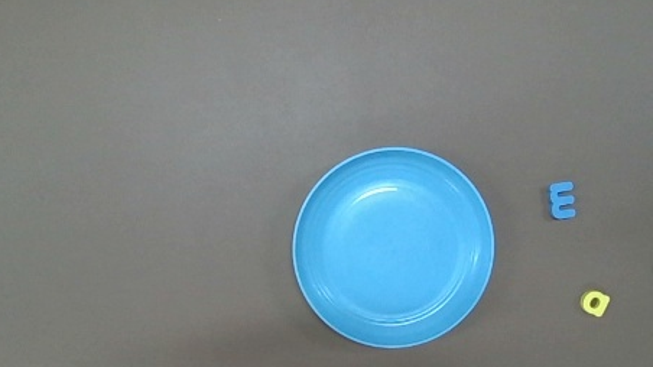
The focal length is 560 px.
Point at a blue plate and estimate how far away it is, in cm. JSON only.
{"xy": [395, 246], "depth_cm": 56.4}
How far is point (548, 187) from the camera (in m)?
0.568
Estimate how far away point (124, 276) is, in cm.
57.1
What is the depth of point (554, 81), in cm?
55.8
